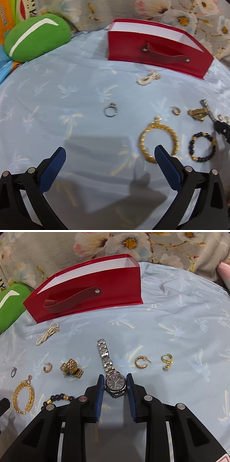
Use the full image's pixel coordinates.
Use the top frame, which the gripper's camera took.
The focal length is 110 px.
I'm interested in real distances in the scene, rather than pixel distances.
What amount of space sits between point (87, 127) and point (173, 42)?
279 millimetres

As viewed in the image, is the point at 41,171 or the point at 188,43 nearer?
the point at 41,171

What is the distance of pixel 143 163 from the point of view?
126 mm

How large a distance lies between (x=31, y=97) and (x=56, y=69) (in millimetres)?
112

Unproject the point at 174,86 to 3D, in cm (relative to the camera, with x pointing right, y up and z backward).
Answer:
(14.0, 6.6, -22.2)

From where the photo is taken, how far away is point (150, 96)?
19.6 centimetres

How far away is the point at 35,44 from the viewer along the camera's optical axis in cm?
30.4

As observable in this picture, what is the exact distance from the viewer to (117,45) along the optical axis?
23.9 centimetres

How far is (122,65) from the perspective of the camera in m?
0.260

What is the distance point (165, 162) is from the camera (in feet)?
0.275

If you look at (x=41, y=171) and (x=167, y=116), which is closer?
(x=41, y=171)

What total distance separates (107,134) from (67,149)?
0.192 feet

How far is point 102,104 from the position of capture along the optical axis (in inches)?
7.13

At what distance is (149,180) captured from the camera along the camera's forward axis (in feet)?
0.368

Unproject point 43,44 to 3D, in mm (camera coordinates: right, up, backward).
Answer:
(-312, 315, -330)

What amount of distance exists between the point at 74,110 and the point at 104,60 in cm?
18.0
